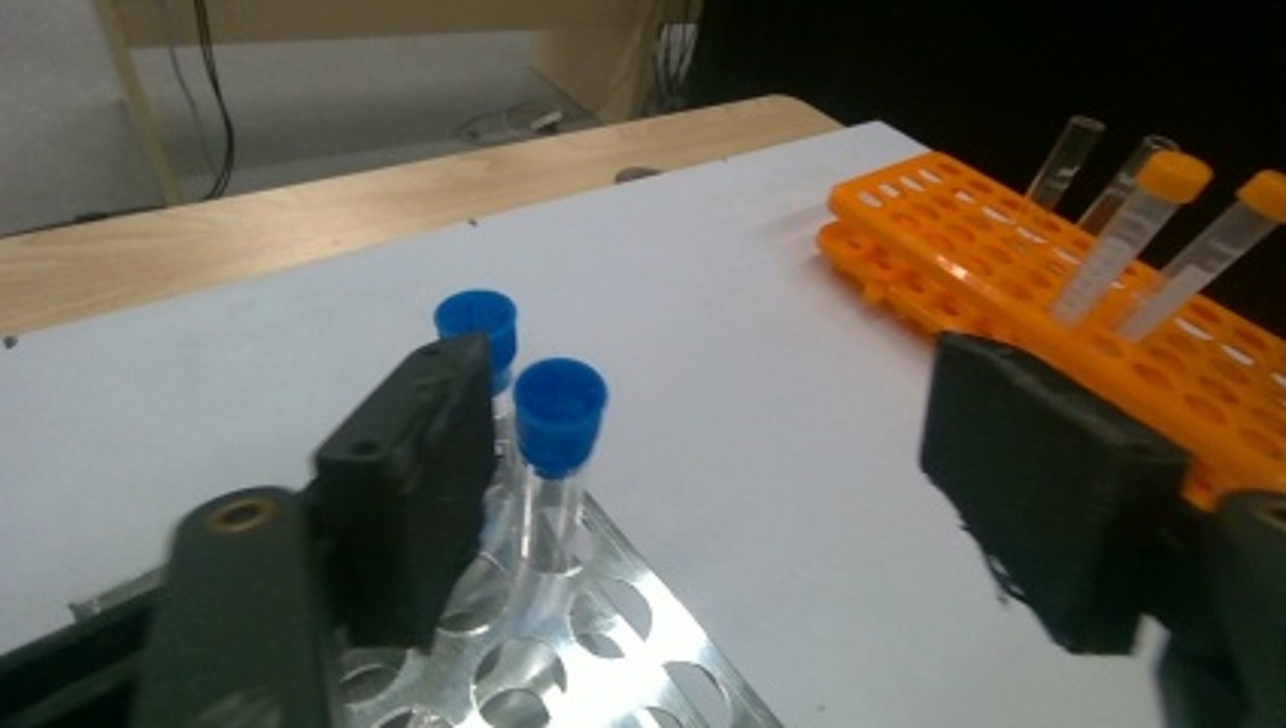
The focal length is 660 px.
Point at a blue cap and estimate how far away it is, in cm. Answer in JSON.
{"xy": [559, 389], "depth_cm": 9.9}
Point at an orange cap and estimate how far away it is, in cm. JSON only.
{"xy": [1175, 174], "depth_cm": 24.9}
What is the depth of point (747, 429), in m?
0.29
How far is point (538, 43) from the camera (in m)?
2.02
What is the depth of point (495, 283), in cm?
32.9
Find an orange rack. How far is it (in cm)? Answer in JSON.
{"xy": [956, 256], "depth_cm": 33.6}
